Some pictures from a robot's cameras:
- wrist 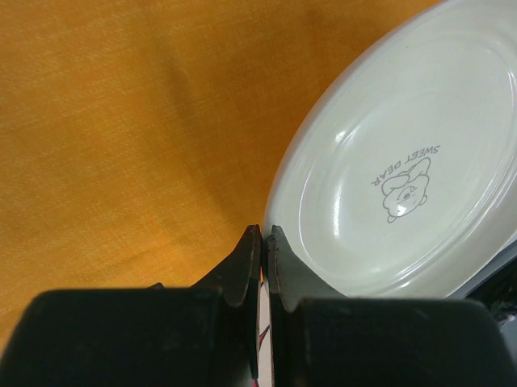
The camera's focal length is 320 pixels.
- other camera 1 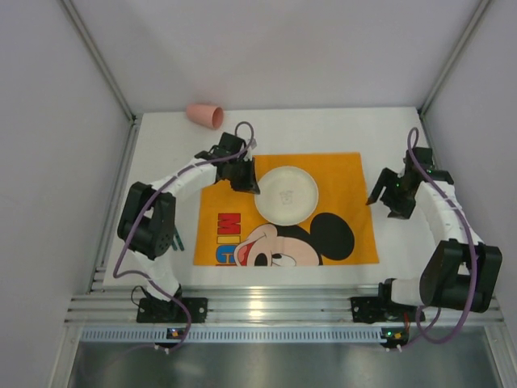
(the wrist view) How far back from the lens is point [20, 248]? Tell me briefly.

That's 16.0 centimetres.

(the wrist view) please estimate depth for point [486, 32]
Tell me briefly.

It's about 14.3 centimetres away.

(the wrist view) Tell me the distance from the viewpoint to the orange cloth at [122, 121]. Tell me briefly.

Its depth is about 16.0 centimetres.

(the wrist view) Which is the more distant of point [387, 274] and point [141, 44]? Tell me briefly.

That would be point [387, 274].

